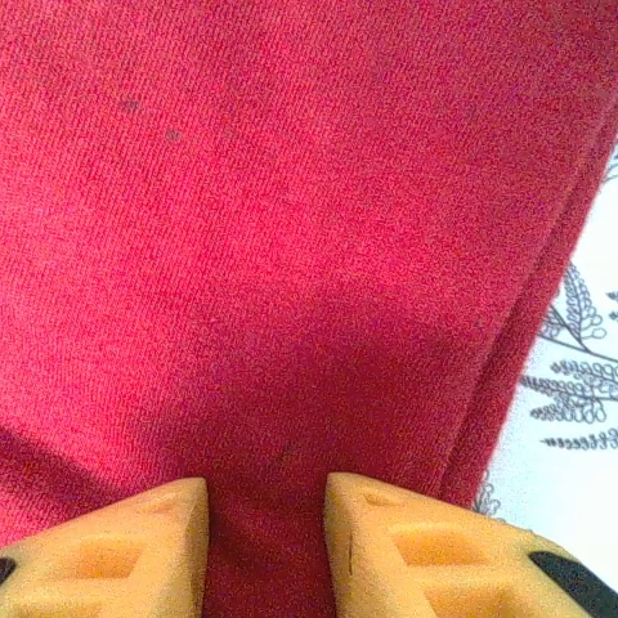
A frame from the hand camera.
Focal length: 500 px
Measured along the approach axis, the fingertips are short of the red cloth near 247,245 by 1.3 cm.
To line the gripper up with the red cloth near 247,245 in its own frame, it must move 4.5 cm up.
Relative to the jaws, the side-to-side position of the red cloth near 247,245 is 0.4 cm left.
